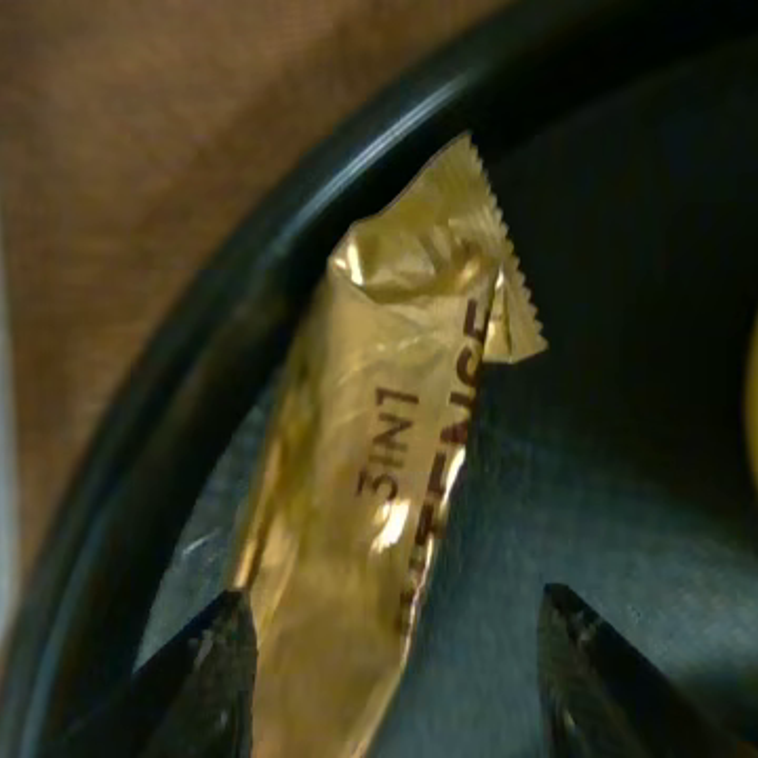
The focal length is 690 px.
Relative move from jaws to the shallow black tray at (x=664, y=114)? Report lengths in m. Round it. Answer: right 0.05 / up 0.06 / forward 0.06
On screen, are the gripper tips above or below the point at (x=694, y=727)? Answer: above
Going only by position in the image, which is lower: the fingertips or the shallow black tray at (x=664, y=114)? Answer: the fingertips
